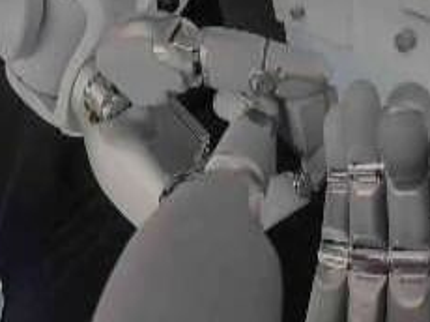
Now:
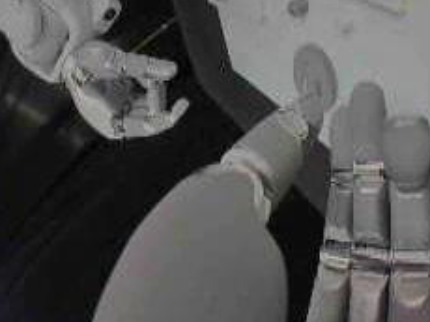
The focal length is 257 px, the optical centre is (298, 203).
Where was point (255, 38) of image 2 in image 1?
[335, 65]
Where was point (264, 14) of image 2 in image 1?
[354, 41]
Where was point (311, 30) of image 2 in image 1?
[417, 69]
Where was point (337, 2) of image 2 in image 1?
out of view
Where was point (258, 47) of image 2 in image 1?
[339, 76]
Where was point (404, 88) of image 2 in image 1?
out of view
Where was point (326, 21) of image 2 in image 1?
out of view
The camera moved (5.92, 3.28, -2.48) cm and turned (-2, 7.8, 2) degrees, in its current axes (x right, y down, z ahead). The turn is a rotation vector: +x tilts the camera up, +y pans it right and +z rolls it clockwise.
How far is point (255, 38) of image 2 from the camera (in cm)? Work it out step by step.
Match in image 1: (335, 65)
Lens distortion: too large to triangulate
Depth by eye ~ 31.5 cm
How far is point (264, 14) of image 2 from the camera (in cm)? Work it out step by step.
Match in image 1: (354, 41)
Lens distortion: too large to triangulate
Depth by eye ~ 26.5 cm
